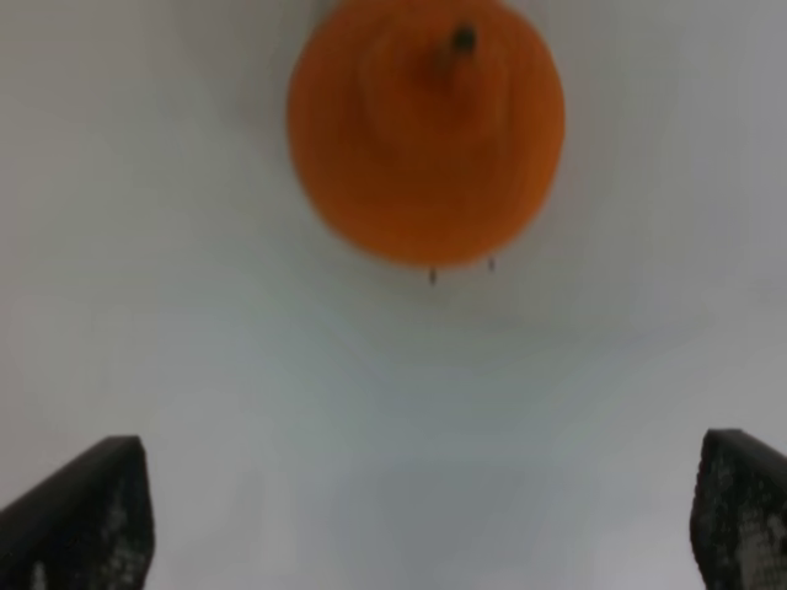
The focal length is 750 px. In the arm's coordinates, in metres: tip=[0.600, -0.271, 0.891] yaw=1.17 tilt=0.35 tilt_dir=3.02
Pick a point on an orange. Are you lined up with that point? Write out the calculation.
Orange: at (426, 128)
Where the gripper would land: (429, 355)
Offset right in the image ≈ -0.002 m
Offset up in the image ≈ 0.075 m
Image right, in the arm's axes = (cos(yaw), sin(yaw)) = (cos(1.17), sin(1.17)) = (0.390, 0.921)
Image up, in the arm's axes = (-sin(yaw), cos(yaw)) = (-0.921, 0.390)
Move = offset right × image right + offset up × image up = -0.002 × (0.390, 0.921) + 0.075 × (-0.921, 0.390) = (-0.070, 0.027) m
Target = tip + move = (0.600, -0.271) + (-0.070, 0.027) = (0.530, -0.244) m
Length of the move = √((-0.070)² + 0.027²) = 0.075 m
Lined up (within 0.02 m)? 0.075 ≥ 0.02, so no
